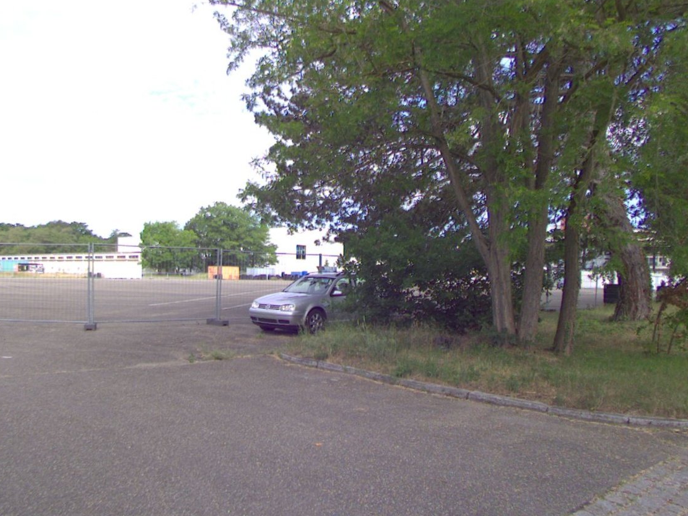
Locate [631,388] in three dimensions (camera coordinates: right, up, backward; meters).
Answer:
(3.36, -1.49, -7.82)

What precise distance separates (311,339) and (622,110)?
20.8ft

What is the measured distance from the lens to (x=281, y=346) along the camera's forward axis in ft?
39.6

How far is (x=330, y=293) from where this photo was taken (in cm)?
1471

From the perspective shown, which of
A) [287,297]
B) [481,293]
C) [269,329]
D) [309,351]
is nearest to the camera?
[309,351]

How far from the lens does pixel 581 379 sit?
8.15 meters

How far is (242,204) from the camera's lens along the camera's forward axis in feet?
39.2

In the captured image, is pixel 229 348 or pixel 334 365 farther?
pixel 229 348

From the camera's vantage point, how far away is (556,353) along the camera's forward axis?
10.7m

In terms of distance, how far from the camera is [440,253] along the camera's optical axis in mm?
11725

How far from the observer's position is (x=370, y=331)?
35.9 feet

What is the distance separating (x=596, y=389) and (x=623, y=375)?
42.1 inches

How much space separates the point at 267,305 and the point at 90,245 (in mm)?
4440

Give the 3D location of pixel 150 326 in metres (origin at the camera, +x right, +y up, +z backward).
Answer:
(-4.75, -1.63, -14.60)

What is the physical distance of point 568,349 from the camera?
11.0 metres

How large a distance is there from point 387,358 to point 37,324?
30.9ft

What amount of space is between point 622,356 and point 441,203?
537 cm

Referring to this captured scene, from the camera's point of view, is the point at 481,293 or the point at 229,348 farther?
the point at 481,293

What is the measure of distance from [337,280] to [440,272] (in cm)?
409

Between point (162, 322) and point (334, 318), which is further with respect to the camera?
point (162, 322)

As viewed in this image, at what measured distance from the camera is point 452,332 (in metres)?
12.5

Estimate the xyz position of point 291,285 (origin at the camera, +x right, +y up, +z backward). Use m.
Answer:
(-1.36, -0.69, -15.66)

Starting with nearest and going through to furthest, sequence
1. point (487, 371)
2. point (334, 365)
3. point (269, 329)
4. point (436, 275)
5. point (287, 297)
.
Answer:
1. point (487, 371)
2. point (334, 365)
3. point (436, 275)
4. point (287, 297)
5. point (269, 329)
